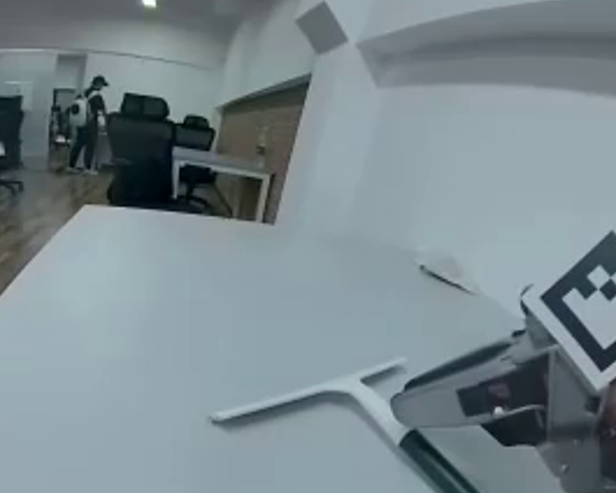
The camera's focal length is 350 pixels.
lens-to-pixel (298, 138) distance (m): 1.90
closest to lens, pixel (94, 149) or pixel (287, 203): pixel (287, 203)
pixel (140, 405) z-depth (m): 0.25
